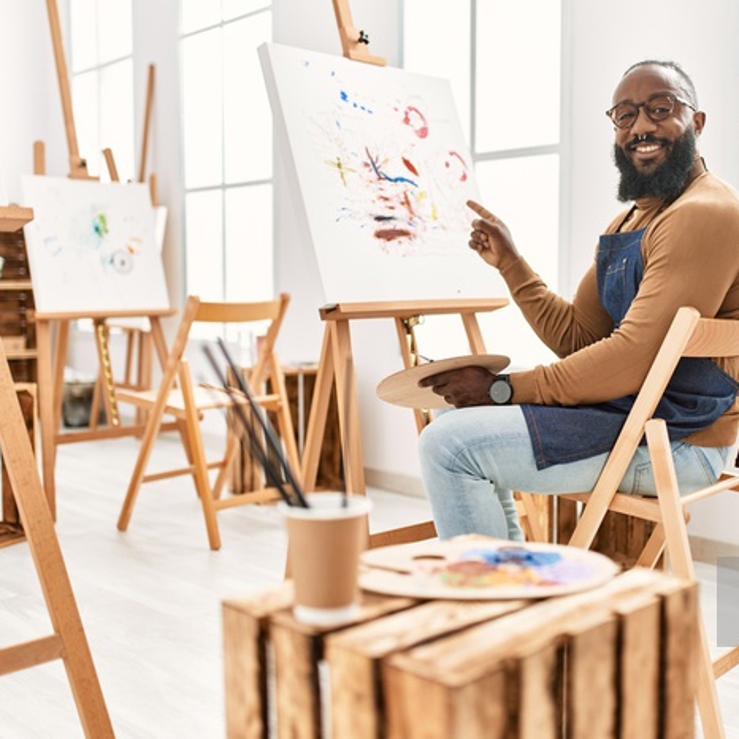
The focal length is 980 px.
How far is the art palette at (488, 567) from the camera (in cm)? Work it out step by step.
Edges: (359, 567), (619, 567)
True span ≈ 32.0 cm
Apparent span = 619 − 359 = 260 px
Distance from the camera = focal length × true span / apparent span = 980 × 32.0 / 260 = 120.6 cm
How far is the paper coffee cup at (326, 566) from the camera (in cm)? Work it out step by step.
Edges: (329, 492), (313, 623)
True span ≈ 14.0 cm
Apparent span = √((329 − 313)² + (623 − 492)²) = 132 px
Distance from the camera = focal length × true span / apparent span = 980 × 14.0 / 132 = 103.9 cm
